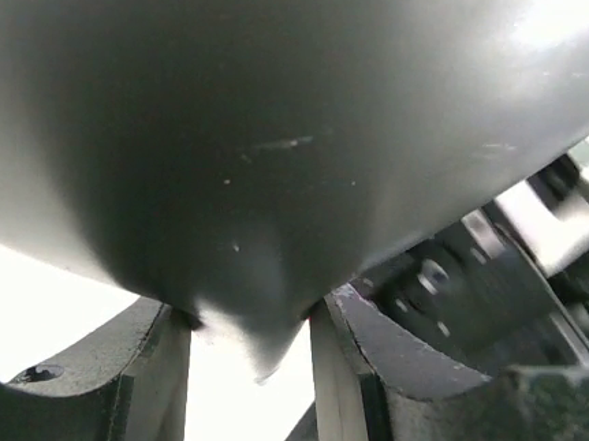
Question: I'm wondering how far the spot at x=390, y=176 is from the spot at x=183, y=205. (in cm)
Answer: The distance is about 3.1 cm.

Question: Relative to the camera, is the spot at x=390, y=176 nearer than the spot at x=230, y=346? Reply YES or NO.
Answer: YES

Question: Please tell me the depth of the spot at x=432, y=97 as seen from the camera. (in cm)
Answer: Maybe 7.0 cm.

